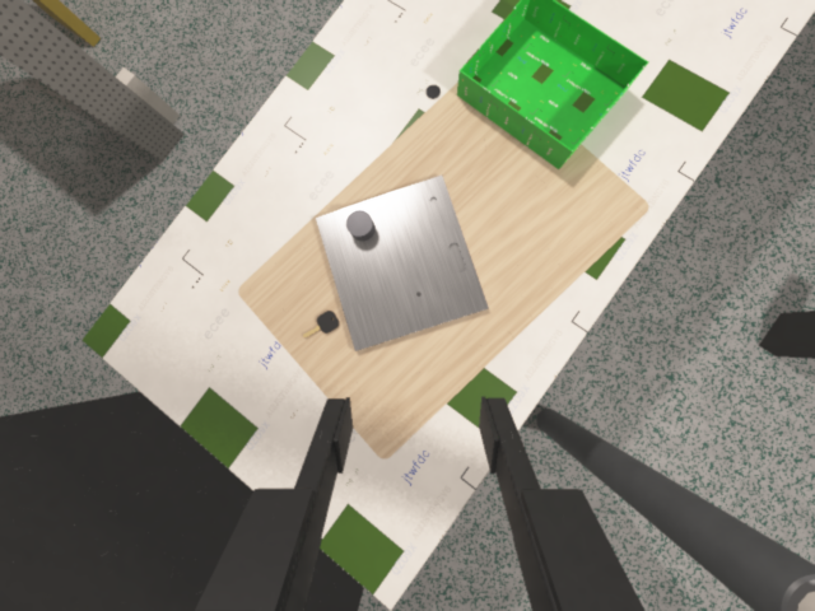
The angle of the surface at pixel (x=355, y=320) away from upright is 90°.
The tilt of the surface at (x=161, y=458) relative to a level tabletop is 90°.
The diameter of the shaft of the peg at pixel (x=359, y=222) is 1.4 inches.
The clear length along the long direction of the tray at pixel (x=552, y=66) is 7.1 inches.
